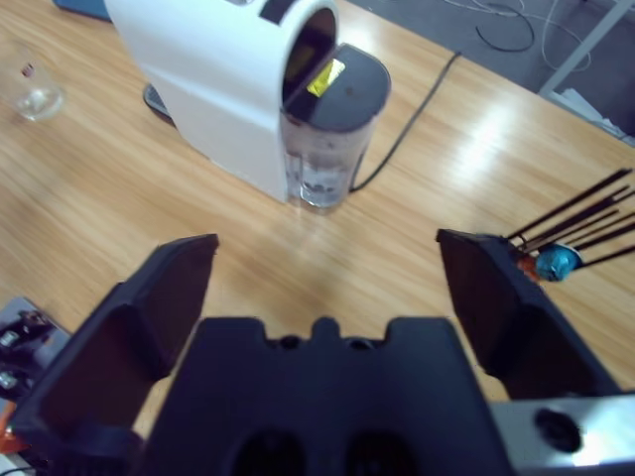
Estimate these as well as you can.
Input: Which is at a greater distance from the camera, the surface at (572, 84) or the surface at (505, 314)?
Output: the surface at (572, 84)
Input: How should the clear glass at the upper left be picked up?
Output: Grip it gently by its sides, since it could break or tip over if squeezed or knocked.
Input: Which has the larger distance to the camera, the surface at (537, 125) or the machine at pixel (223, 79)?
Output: the surface at (537, 125)
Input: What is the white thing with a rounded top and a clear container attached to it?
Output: It looks like a capsule coffee machine with a clear water tank.
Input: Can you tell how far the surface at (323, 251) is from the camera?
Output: 38.7 cm
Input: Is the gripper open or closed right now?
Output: The gripper is open, with its two fingers spread wide apart.
